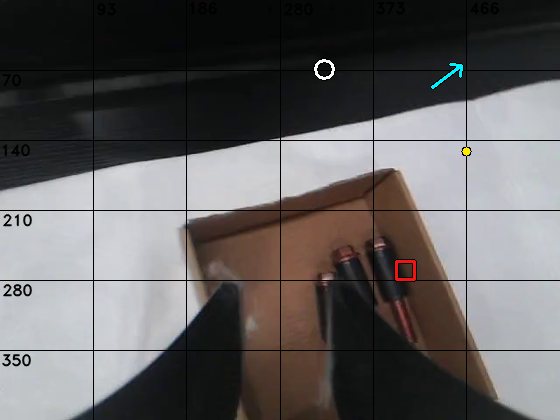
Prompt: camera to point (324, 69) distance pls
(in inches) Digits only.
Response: 12.1

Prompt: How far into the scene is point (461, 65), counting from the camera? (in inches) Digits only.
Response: 13.4

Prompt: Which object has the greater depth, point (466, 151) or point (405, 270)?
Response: point (466, 151)

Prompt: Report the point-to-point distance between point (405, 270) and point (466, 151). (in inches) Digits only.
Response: 4.5

